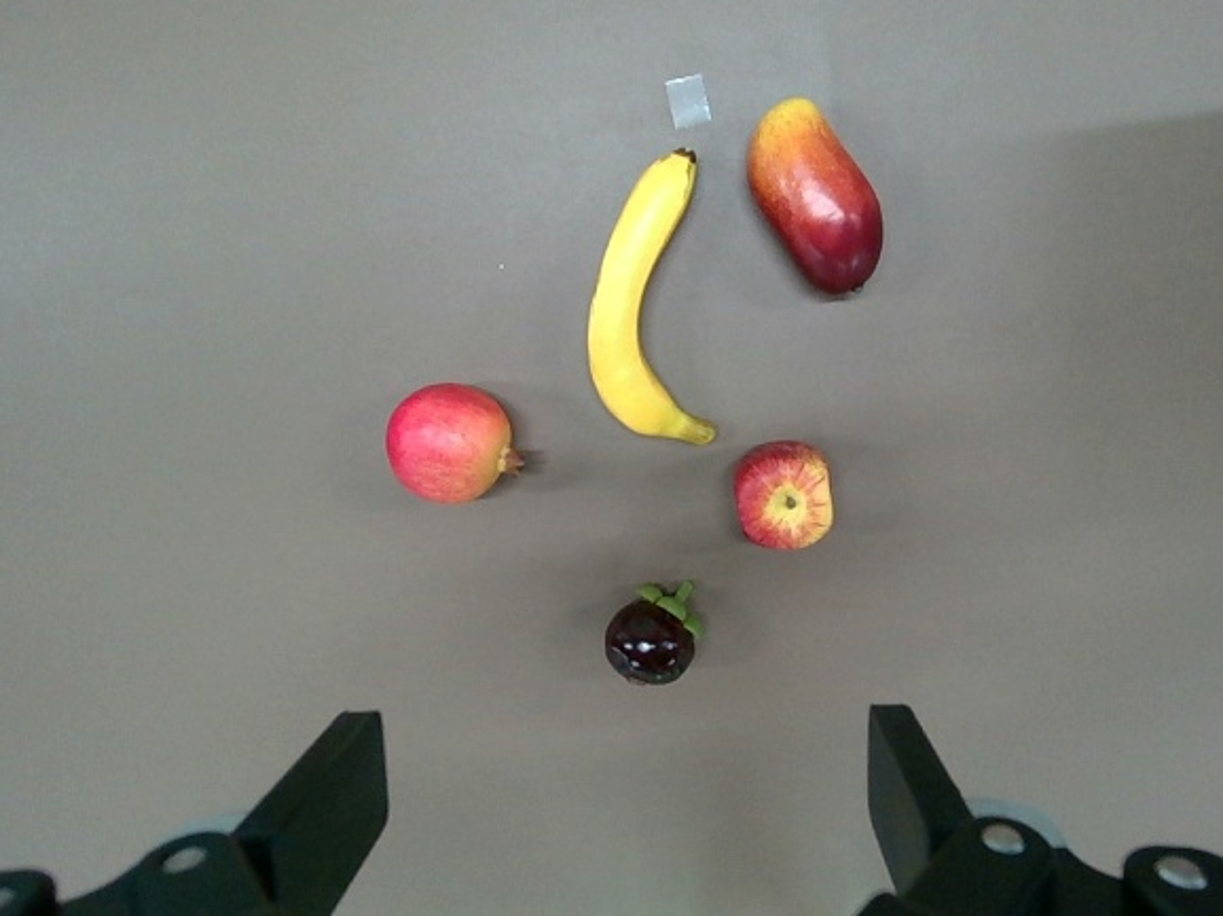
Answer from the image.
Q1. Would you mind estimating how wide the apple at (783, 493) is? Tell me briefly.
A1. Close to 5.6 centimeters.

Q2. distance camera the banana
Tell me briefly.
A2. Estimated at 52.8 centimeters.

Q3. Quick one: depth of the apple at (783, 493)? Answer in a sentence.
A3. I'd estimate 51.1 centimeters.

